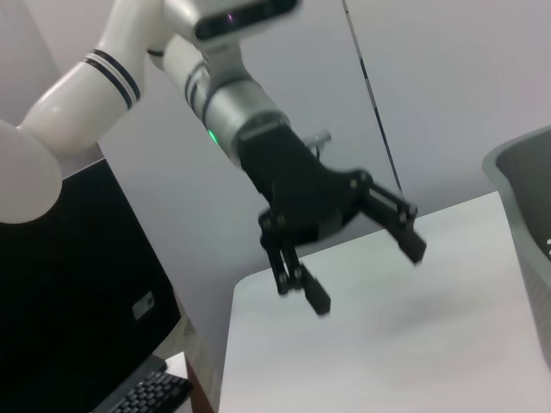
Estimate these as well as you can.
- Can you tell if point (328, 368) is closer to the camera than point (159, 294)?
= Yep
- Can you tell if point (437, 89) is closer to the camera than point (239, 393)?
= Nope
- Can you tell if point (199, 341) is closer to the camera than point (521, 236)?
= Nope
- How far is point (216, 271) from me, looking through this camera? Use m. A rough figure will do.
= 0.85
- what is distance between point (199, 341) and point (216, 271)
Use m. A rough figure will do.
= 1.46
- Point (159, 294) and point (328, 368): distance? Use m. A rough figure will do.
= 0.49
